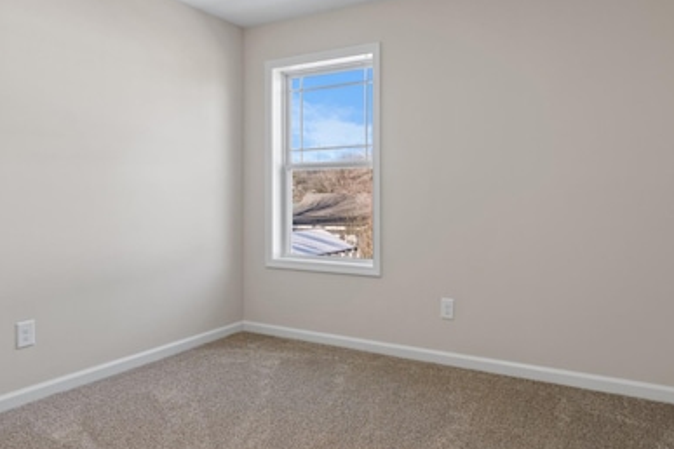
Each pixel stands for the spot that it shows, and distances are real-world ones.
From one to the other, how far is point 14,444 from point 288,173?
2546 mm

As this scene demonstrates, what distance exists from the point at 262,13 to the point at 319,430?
9.58ft

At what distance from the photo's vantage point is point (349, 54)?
12.4 feet

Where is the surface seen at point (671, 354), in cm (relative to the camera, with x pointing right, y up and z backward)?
(178, -69, -285)

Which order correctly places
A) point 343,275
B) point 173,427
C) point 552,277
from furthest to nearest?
point 343,275 → point 552,277 → point 173,427

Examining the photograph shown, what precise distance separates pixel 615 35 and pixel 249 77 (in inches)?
104

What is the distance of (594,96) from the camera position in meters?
2.97

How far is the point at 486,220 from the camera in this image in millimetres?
3328

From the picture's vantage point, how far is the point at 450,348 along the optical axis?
351cm

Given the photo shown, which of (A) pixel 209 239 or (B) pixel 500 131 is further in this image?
(A) pixel 209 239

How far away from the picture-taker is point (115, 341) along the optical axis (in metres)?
3.40

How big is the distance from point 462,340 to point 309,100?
84.1 inches

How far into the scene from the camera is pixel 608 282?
2988 mm

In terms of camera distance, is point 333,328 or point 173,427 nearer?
point 173,427

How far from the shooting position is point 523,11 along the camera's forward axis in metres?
3.15

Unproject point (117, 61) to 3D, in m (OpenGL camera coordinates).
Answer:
(-1.37, 1.02, -3.30)

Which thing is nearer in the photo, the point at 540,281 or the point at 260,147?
the point at 540,281

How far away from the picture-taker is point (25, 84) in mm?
2831

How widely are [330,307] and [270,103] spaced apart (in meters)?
1.64

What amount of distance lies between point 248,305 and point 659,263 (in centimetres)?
292

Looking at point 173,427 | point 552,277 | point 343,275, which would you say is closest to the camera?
point 173,427

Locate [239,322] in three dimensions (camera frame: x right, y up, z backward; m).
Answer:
(-0.78, -0.79, -4.35)

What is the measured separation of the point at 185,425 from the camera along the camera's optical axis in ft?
8.63
